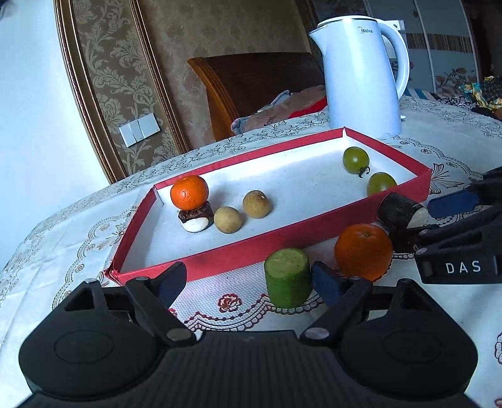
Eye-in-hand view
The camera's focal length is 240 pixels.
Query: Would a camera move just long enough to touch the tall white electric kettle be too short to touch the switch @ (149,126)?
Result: Yes
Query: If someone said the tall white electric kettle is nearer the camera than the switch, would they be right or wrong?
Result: Right
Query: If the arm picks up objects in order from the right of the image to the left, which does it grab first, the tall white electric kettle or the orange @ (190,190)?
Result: The tall white electric kettle
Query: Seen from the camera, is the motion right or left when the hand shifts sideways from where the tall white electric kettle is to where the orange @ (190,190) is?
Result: Left
